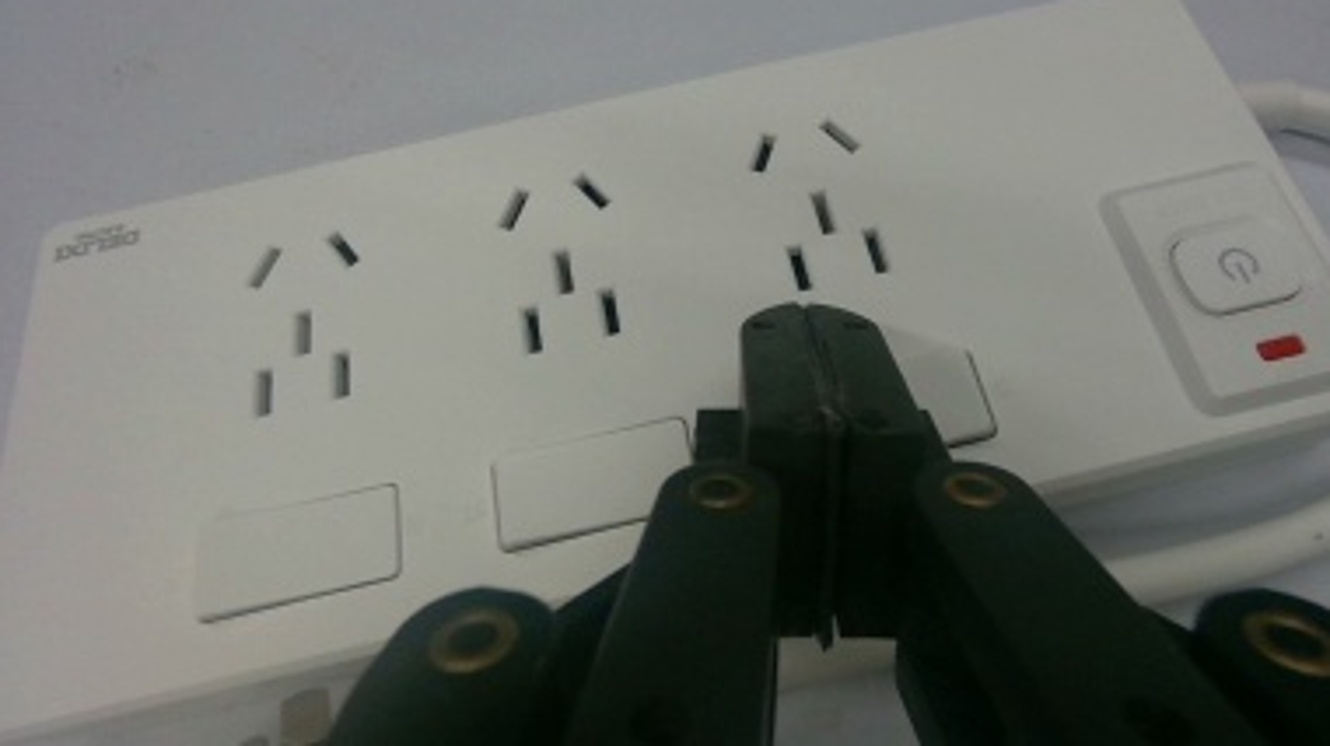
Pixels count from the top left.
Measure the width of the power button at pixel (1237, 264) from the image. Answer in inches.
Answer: 0.7 in
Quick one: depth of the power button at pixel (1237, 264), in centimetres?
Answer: 11.5 cm
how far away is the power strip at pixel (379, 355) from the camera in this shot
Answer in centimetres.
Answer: 12.2 cm
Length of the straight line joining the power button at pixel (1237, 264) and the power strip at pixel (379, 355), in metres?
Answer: 0.135 m
